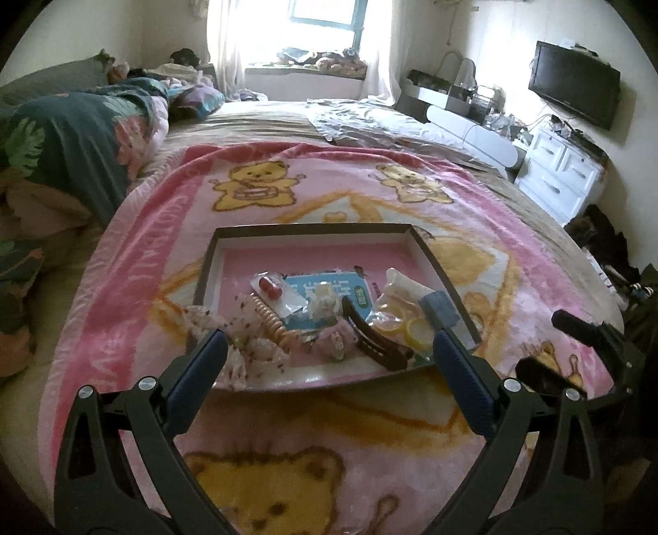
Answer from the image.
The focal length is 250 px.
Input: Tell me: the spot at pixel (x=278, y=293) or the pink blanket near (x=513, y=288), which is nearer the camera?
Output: The spot at pixel (x=278, y=293).
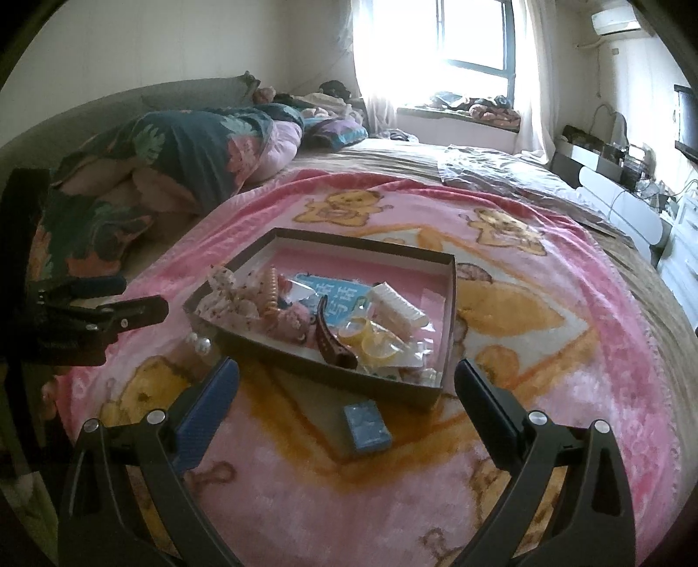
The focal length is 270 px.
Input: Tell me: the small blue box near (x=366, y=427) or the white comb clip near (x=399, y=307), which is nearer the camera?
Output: The small blue box.
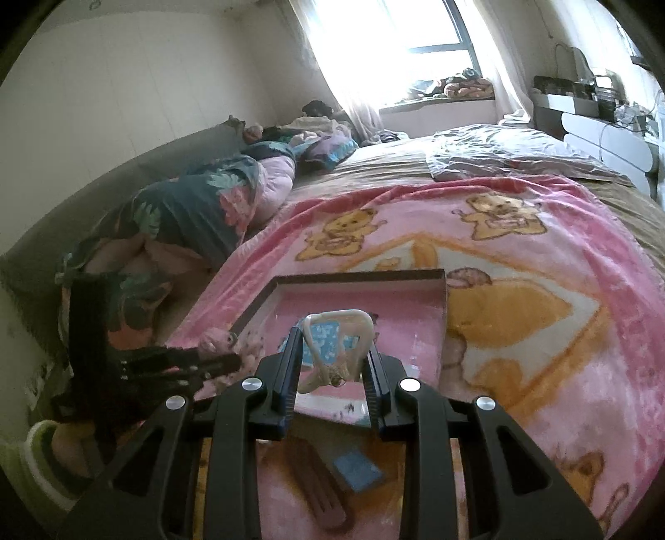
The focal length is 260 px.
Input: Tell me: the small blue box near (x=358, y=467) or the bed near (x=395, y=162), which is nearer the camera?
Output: The small blue box.
